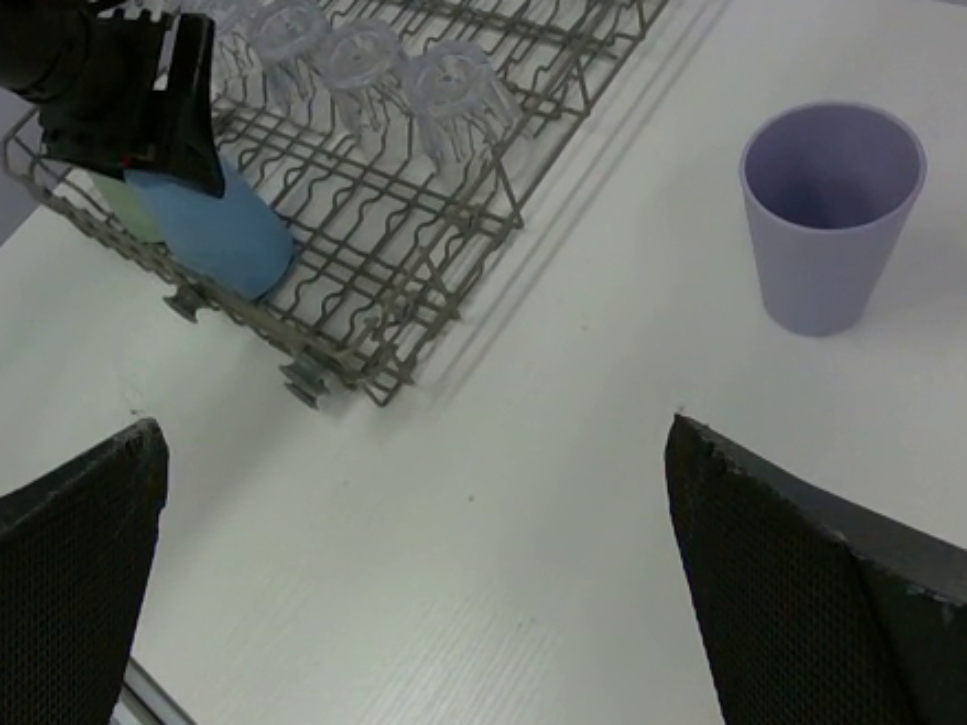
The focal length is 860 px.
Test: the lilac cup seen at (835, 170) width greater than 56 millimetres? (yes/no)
yes
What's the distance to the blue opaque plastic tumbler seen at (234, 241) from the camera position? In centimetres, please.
61.6 centimetres
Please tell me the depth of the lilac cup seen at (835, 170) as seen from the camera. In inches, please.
19.1 inches
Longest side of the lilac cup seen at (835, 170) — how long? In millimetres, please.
129 millimetres
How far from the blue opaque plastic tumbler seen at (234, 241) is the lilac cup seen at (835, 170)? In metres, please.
0.392 metres
